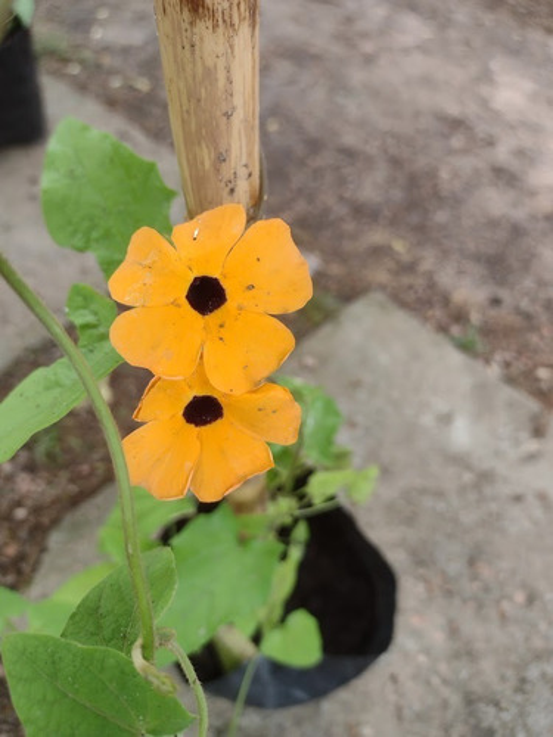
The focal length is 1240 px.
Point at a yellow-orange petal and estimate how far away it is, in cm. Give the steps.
Pixel: (267, 270)
Endpoints: (254, 224), (280, 313)
Span in pixels = √((280 - 254)² + (313 - 224)²) = 93 px
Actual span ≈ 1.8 cm
Distance from the camera = focal length · actual span / span in pixels = 1240 · 1.8 / 93 = 24.0 cm
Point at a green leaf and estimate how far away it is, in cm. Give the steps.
Pixel: (99, 193)
Endpoints: (55, 130), (131, 235)
Span in pixels = √((131 - 55)² + (235 - 130)²) = 130 px
Actual span ≈ 3.1 cm
Distance from the camera = focal length · actual span / span in pixels = 1240 · 3.1 / 130 = 29.6 cm
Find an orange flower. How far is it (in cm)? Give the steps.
Pixel: (210, 298)
Endpoints: (111, 329), (307, 269)
Span in pixels = √((307 - 111)² + (329 - 269)²) = 205 px
Actual span ≈ 4.0 cm
Distance from the camera = focal length · actual span / span in pixels = 1240 · 4.0 / 205 = 24.2 cm
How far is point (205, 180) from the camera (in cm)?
28.2
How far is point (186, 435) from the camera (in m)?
0.25
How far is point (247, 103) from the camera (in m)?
0.27
